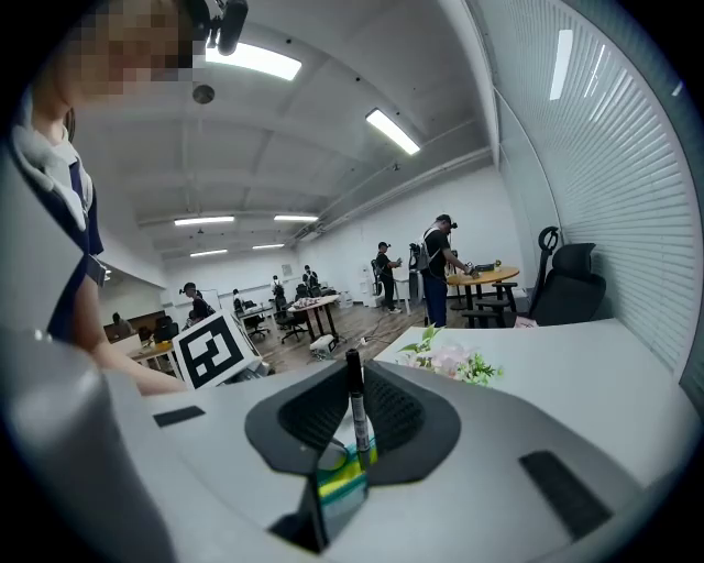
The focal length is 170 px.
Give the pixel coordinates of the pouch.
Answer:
(338, 476)

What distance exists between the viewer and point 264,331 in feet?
14.786

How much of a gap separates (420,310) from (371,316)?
1161mm

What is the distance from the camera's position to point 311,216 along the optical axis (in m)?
4.475

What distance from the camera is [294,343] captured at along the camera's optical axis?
10.594ft

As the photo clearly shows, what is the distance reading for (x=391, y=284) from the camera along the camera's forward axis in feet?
11.423

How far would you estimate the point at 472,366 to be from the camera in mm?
268

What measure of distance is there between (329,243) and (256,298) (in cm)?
332.8

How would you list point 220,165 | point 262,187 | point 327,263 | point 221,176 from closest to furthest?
point 220,165, point 221,176, point 262,187, point 327,263

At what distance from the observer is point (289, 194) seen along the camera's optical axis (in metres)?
3.892

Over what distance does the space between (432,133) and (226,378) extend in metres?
4.070

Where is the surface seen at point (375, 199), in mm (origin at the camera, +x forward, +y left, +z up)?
(3760, -460, 1938)

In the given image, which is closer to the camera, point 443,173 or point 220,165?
point 220,165

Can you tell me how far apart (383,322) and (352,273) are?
7.747 ft

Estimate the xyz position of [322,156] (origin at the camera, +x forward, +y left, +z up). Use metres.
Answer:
(2.897, 0.680, 2.507)

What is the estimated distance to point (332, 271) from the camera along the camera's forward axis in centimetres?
592.9

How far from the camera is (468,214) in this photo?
2.809 m

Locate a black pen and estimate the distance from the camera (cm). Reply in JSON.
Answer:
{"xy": [356, 386], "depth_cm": 10.4}

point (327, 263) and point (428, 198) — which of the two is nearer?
point (428, 198)
